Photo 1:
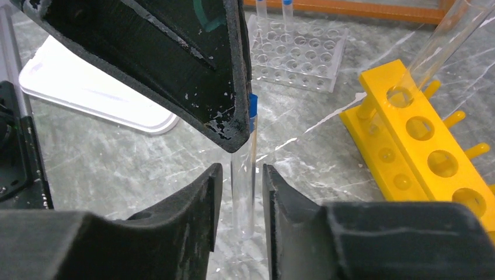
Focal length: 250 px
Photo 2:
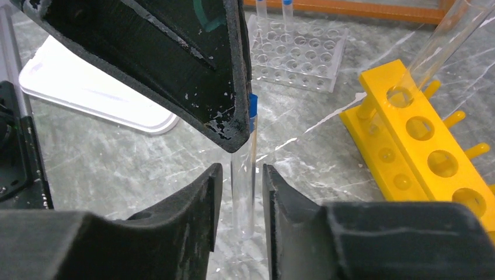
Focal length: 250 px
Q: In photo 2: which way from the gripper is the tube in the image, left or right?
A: right
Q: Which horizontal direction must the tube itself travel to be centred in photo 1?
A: left
